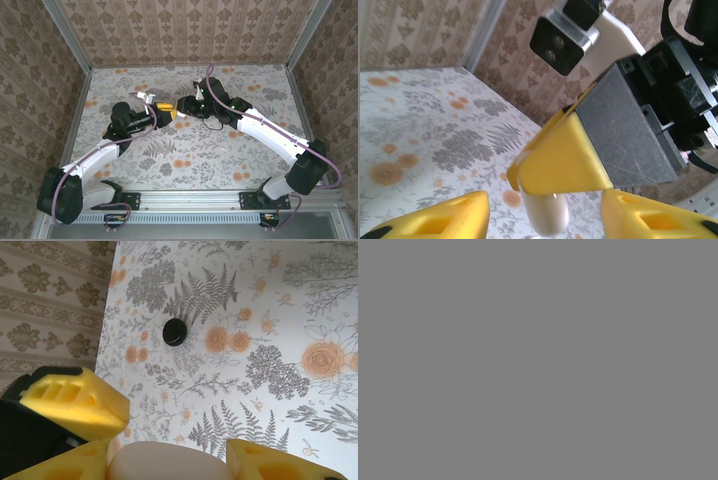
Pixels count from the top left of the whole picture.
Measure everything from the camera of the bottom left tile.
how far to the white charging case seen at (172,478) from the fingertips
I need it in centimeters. 2.5 centimeters
